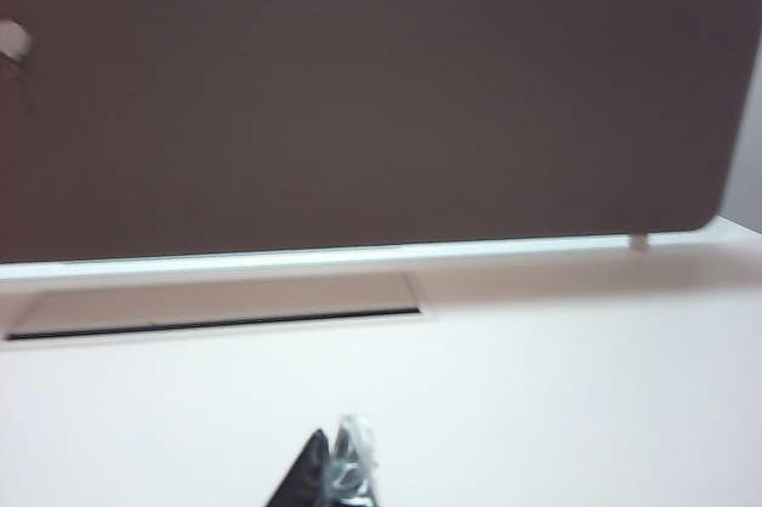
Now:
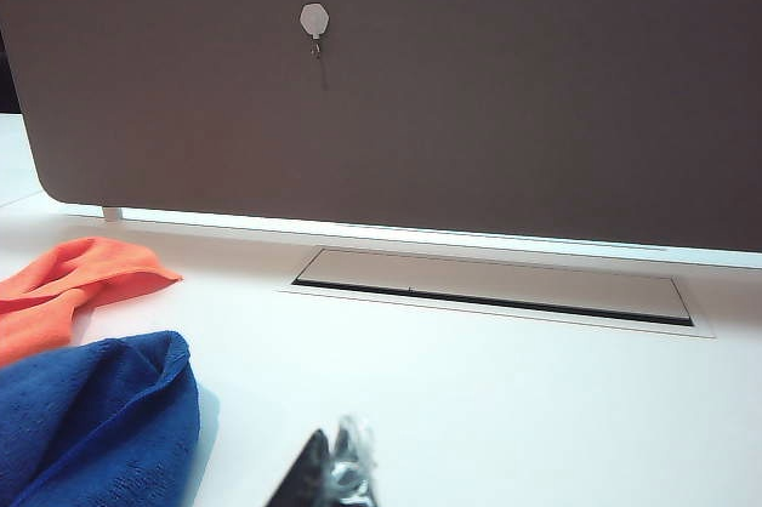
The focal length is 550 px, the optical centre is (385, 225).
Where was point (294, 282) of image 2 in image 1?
[7, 337]
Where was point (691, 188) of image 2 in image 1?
[409, 194]
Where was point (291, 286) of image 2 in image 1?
[7, 343]
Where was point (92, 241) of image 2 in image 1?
out of view
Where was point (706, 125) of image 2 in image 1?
[414, 139]
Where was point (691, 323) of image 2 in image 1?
[418, 310]
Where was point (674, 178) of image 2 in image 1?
[395, 186]
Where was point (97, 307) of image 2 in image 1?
out of view
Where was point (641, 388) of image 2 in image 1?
[375, 376]
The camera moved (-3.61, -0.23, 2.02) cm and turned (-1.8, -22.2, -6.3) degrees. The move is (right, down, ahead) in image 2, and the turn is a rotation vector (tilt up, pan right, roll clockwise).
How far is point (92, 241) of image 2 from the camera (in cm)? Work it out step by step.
Same point in image 1: out of view, so can't triangulate
Depth: about 59.2 cm
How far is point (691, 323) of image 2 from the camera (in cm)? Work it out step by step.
Same point in image 1: (418, 310)
Lens distortion: small
With the camera's turn undone = (418, 310) rotated by (1.8, 22.2, 6.3) degrees = (638, 316)
Parallax in x = 638 - 691 = -53 px
Pixels from centre = 638 - 385 = 253 px
Depth = (focal length * move right - pixels from centre * move ahead) / parallax = (550 * (-3.61) - 253 * 2.02) / (-53) = (-1985.5 - 511.06) / (-53) = -2496.56 / (-53) = 47.1 cm
